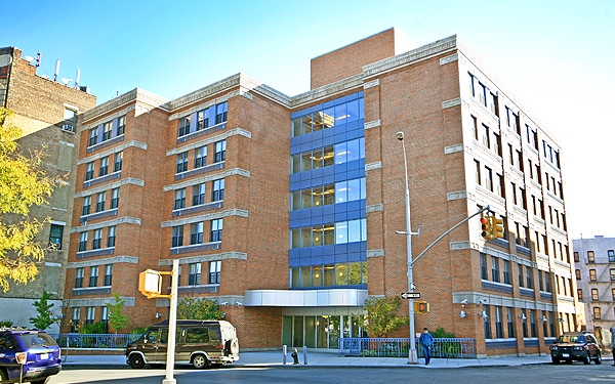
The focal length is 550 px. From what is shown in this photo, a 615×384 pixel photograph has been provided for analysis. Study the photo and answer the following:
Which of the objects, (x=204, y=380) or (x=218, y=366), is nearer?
(x=204, y=380)

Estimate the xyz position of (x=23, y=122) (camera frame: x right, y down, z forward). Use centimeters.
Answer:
(-2493, -611, 4800)

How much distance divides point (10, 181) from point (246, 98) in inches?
938

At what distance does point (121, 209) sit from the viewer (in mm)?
45406

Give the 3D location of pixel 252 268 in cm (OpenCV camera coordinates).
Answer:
(-415, 582, 4147)

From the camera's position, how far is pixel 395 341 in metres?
33.0

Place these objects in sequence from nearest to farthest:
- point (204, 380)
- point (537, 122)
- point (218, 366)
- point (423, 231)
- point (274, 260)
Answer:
point (204, 380) < point (218, 366) < point (423, 231) < point (274, 260) < point (537, 122)

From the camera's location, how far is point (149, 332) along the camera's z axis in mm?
27234

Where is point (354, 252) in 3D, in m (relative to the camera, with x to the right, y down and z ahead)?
(3.45, 4.48, 40.53)

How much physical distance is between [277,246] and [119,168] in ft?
51.4

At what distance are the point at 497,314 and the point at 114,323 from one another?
27.1 meters

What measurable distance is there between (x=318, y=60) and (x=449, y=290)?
1100 inches

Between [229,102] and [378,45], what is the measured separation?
14.5 meters

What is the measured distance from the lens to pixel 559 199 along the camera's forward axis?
54.7 meters

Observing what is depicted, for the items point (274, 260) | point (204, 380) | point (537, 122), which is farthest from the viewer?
point (537, 122)

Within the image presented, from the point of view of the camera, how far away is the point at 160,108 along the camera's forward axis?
160 feet

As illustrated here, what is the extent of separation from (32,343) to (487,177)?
30.8 m

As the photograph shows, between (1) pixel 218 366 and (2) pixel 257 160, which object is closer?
(1) pixel 218 366

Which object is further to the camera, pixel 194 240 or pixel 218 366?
pixel 194 240

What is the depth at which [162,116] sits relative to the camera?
49.0 m

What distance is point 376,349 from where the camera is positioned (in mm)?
33531

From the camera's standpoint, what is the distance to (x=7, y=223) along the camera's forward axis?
149 feet

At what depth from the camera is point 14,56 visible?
48625 mm
